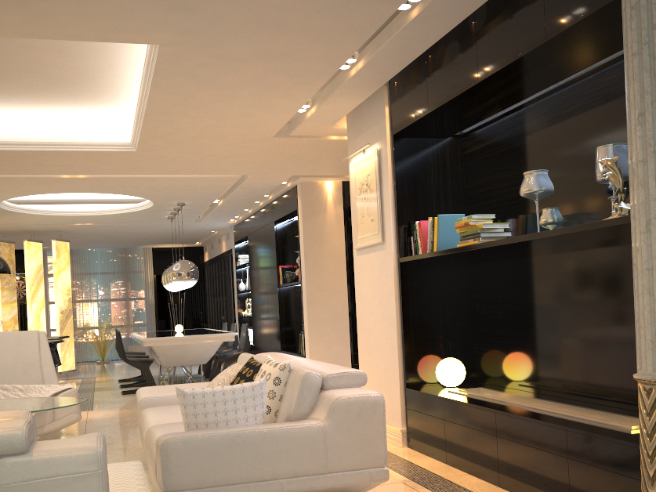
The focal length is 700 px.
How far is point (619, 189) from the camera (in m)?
3.081
